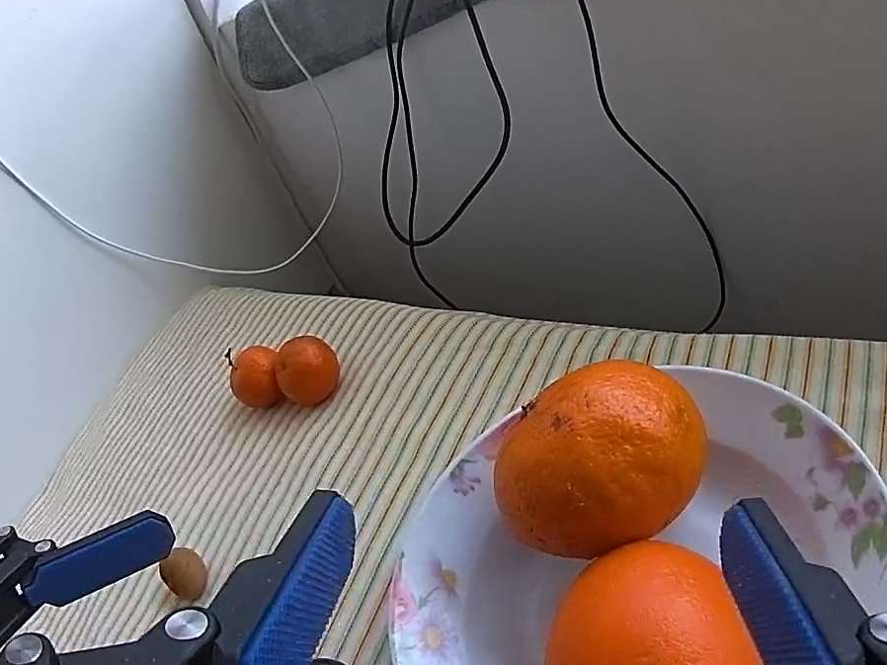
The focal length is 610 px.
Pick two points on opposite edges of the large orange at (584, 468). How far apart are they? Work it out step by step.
Physical size ~ 7.0 cm
Edge pixels: (505, 518), (693, 402)
Size in pixels = sqrt((693 - 505)**2 + (518 - 402)**2) = 221 px
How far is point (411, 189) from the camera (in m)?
0.494
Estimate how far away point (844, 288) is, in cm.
40.4
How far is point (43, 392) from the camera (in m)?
0.369
